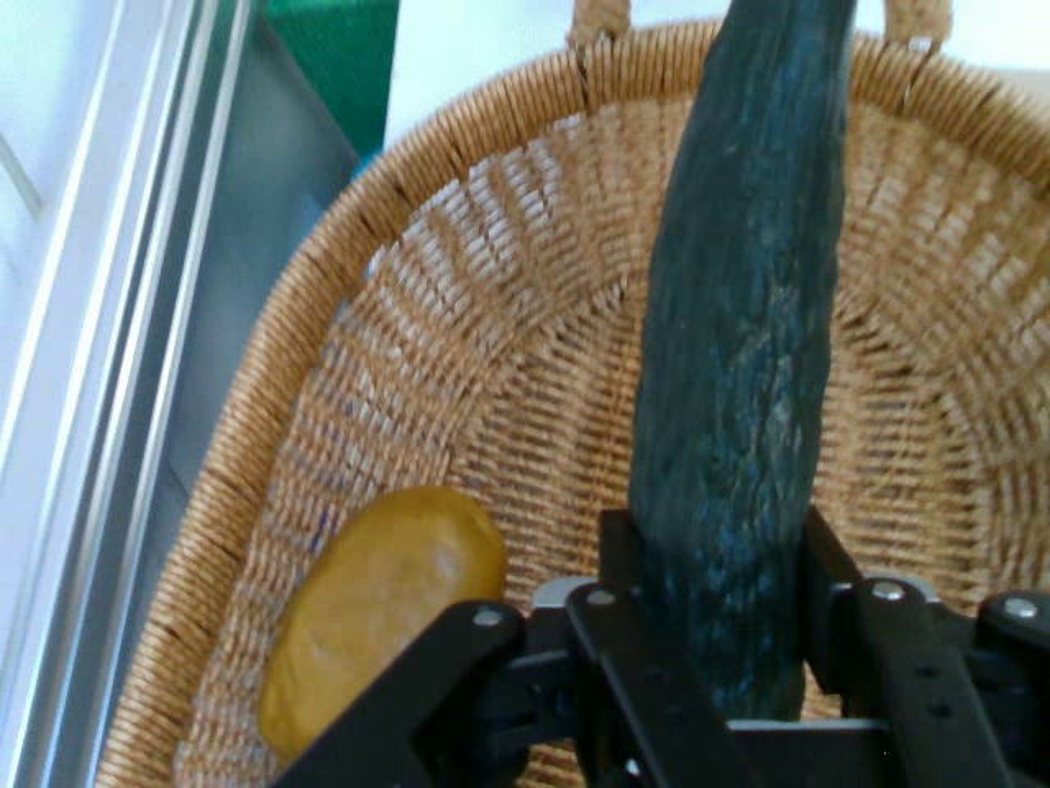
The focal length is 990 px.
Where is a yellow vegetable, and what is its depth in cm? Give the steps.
Pixel: (420, 550)
Edge pixels: (264, 684), (485, 510)
Apparent size = √((485 - 264)² + (684 - 510)²) = 281 px
Actual size ≈ 7.8 cm
Depth = focal length × actual size / apparent size = 990 × 7.8 / 281 = 27.5 cm
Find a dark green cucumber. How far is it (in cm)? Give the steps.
Pixel: (745, 270)
Edge pixels: (644, 346), (829, 361)
Apparent size = √((829 - 644)² + (361 - 346)²) = 186 px
Actual size ≈ 2.9 cm
Depth = focal length × actual size / apparent size = 990 × 2.9 / 186 = 15.4 cm
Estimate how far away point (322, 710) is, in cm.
27.0
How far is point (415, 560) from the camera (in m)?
0.281
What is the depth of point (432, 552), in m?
0.282
